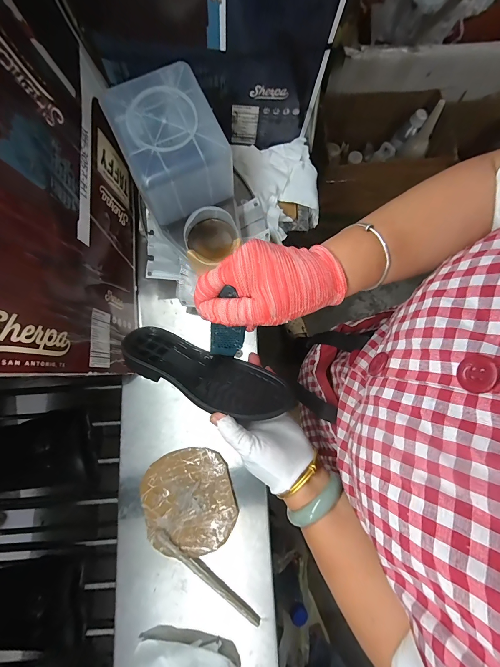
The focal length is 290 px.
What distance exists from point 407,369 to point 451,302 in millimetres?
59

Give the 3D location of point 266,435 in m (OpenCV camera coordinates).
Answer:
(0.018, 0.111, 0.319)

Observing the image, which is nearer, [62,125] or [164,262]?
[62,125]

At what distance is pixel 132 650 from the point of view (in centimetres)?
43.4

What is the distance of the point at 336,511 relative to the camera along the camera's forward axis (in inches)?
11.50

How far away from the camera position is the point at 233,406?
31.3 cm

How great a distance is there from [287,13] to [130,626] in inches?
34.73

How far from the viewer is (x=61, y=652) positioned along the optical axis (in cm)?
43.4

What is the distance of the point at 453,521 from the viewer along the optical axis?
16.5cm

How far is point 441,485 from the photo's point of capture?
0.178m

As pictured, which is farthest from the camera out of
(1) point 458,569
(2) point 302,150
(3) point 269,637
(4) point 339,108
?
(4) point 339,108

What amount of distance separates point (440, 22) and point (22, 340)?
146.8 cm

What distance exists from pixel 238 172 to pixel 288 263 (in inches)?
15.77

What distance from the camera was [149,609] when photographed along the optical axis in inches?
17.84

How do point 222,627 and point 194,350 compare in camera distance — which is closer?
point 194,350

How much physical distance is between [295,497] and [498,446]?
0.195 m

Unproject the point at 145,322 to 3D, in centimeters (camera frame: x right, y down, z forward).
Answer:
(-20.0, -2.0, 55.8)

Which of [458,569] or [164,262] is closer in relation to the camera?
[458,569]

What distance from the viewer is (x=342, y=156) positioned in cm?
110.7

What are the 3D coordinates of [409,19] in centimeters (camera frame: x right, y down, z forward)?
(49.4, -97.4, 90.6)

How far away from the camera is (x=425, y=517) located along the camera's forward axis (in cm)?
17.5

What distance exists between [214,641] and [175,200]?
647 millimetres

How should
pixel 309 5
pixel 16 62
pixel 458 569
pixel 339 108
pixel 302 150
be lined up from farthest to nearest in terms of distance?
pixel 339 108
pixel 302 150
pixel 309 5
pixel 16 62
pixel 458 569
